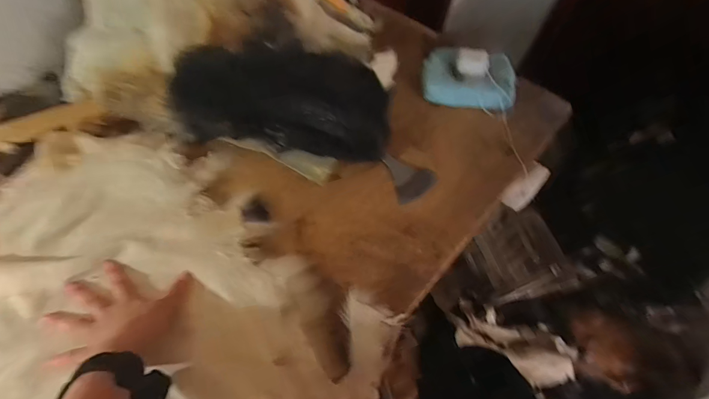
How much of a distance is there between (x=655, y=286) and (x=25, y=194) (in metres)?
1.760

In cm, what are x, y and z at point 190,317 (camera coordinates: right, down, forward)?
(-20.8, 14.9, 44.8)

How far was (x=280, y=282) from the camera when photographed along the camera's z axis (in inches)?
18.42

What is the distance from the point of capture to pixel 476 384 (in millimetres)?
1205

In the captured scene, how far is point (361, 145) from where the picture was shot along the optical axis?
58.1 cm

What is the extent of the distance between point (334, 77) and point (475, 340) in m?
1.048

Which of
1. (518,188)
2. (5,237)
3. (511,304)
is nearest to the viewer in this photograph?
(5,237)

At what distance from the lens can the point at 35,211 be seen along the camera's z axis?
520mm

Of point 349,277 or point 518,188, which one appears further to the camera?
point 518,188

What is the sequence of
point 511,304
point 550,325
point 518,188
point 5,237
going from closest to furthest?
point 5,237
point 518,188
point 511,304
point 550,325

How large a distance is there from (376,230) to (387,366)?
36.33 inches

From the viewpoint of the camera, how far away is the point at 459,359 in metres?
1.224

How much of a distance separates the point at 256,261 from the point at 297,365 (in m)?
0.144

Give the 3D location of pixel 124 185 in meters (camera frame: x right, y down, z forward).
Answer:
(-0.353, -0.021, 0.542)

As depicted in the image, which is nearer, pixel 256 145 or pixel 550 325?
pixel 256 145

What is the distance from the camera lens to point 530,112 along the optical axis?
0.678 m

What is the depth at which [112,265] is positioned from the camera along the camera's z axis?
484 mm

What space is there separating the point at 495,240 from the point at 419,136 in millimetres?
707

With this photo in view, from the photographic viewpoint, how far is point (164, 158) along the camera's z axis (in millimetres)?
565

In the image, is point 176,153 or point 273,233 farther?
point 176,153

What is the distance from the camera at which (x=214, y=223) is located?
0.512 m

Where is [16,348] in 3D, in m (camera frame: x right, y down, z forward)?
(-0.405, 0.178, 0.424)

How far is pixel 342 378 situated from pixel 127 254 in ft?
1.111
